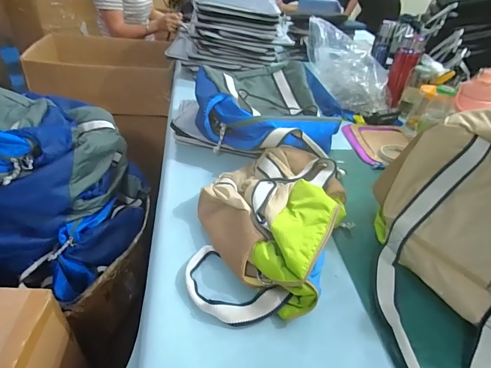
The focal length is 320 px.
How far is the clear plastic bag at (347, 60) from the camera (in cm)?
103.6
